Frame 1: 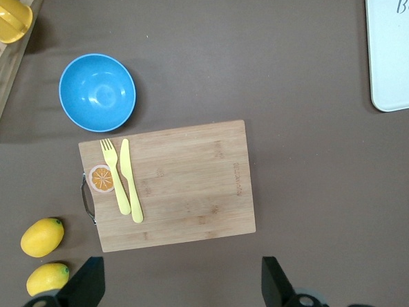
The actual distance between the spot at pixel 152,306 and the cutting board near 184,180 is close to 30.8 cm.
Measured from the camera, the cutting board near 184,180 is 53.7 cm away.
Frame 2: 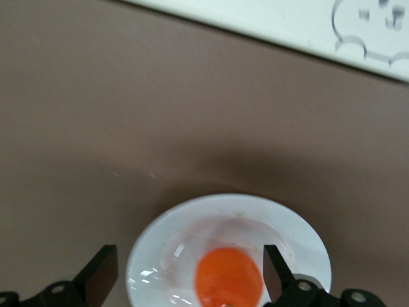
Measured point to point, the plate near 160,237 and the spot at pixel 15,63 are 22.7 cm apart.
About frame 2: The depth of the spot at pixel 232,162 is 26.8 cm.
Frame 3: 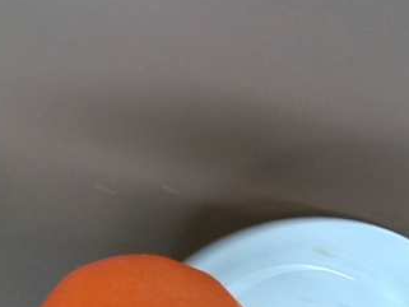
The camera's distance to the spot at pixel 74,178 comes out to 30.3 cm.
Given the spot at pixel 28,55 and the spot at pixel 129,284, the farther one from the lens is the spot at pixel 28,55.
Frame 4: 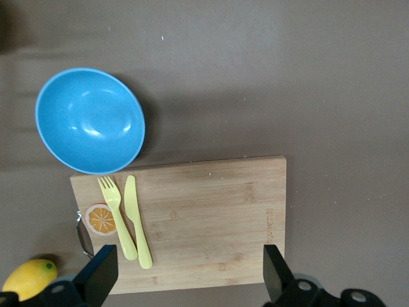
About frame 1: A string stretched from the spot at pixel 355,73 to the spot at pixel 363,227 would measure 32.6 cm.
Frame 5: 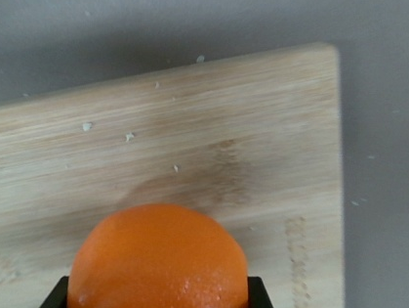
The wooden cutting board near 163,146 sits 17.4 cm from the camera.
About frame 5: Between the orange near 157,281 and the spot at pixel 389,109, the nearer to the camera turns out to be the orange near 157,281.
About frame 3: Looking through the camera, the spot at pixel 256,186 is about 31.4 cm away.
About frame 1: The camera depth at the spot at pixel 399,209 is 57.6 cm.
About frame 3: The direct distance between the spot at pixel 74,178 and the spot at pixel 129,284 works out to 18.5 cm.
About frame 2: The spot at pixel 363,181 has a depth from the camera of 27.2 cm.
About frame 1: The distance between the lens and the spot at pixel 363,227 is 58.0 cm.
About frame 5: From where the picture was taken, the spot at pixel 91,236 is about 14.1 cm away.
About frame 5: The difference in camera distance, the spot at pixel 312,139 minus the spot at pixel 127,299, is 6.4 cm.
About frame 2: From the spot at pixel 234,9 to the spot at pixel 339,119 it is 15.0 cm.
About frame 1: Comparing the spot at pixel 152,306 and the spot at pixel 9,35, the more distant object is the spot at pixel 152,306.
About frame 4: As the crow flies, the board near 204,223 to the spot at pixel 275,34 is 29.7 cm.
